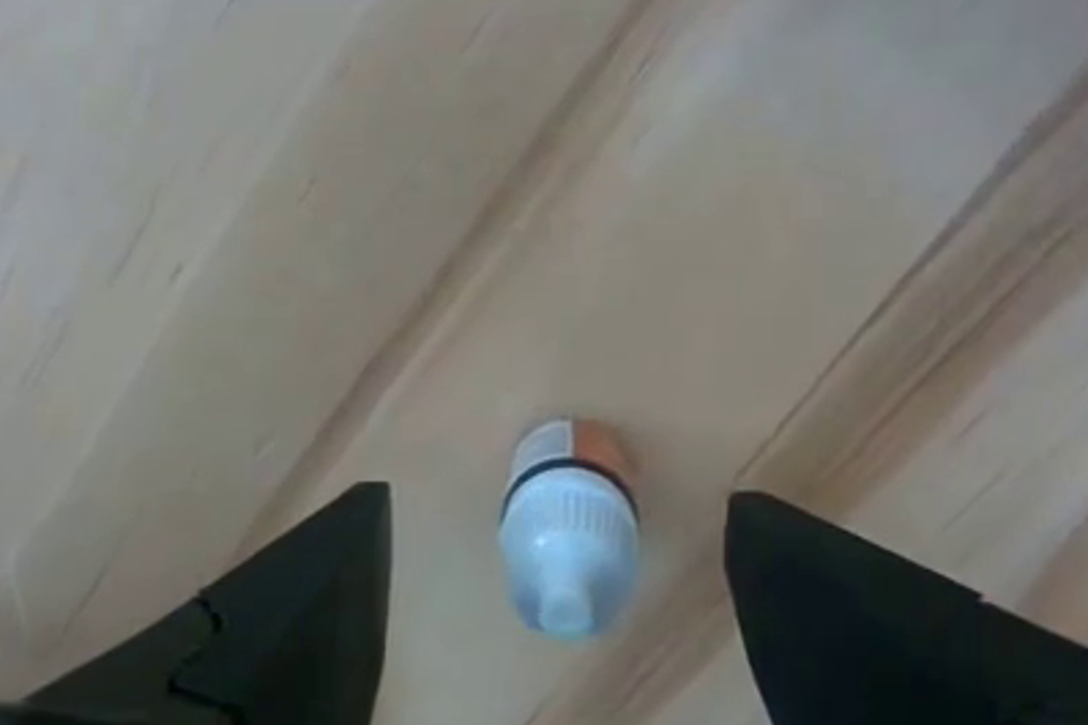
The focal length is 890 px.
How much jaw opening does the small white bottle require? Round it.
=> 2 cm
